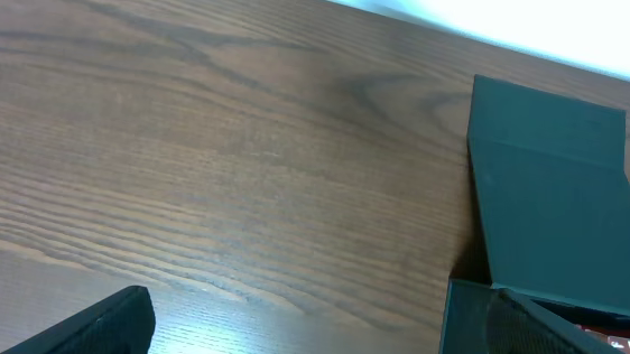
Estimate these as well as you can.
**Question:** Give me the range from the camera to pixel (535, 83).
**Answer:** 44.5 centimeters

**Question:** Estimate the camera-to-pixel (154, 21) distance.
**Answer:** 40.7 centimeters

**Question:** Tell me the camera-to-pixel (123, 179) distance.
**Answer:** 37.5 centimeters

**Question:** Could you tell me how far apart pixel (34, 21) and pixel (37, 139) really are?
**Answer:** 13.3 centimeters

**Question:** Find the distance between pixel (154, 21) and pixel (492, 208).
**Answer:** 41.6 centimeters

